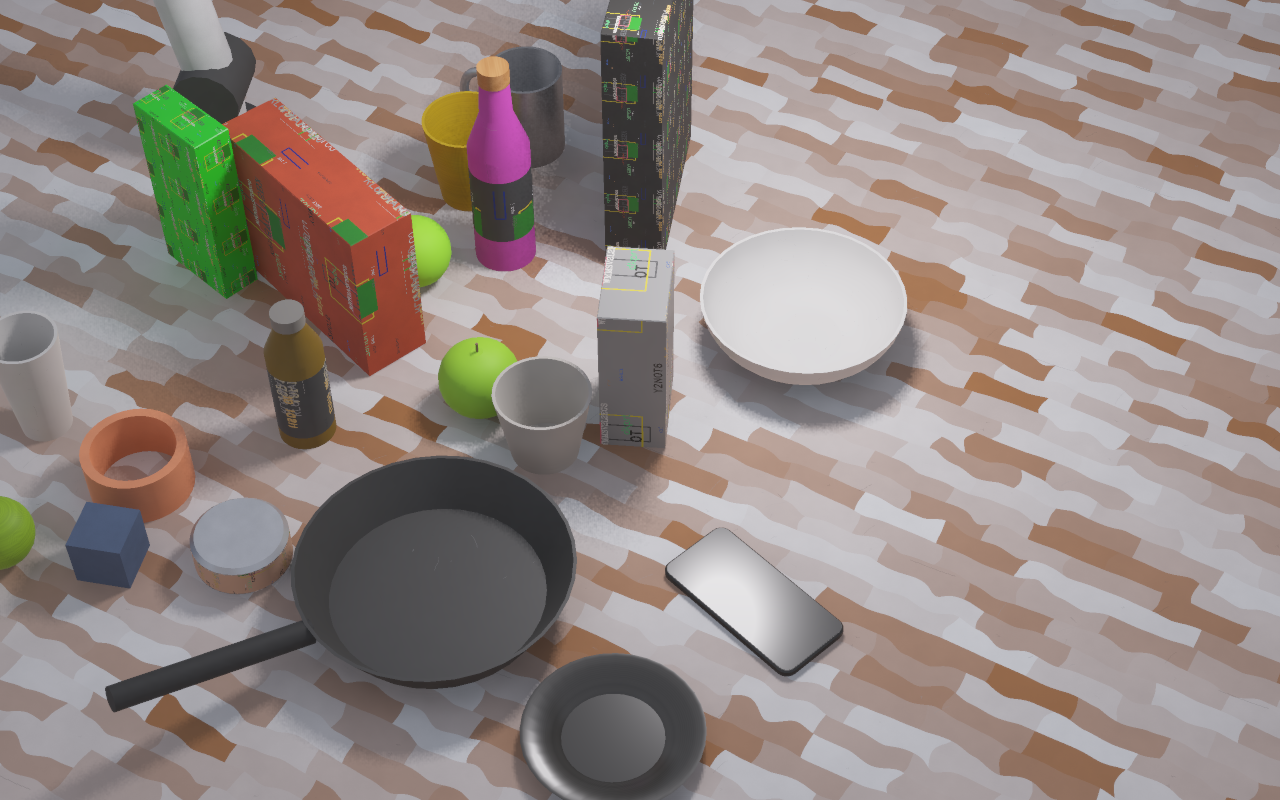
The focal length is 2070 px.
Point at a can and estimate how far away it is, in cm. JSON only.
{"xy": [241, 545], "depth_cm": 176.4}
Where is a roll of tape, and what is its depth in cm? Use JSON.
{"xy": [130, 440], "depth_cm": 186.8}
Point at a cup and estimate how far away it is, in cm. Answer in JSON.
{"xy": [34, 374], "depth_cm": 181.8}
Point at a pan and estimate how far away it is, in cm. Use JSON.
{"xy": [411, 580], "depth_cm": 177.7}
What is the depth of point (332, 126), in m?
2.189
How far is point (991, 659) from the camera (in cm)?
172.3
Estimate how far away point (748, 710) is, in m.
1.690
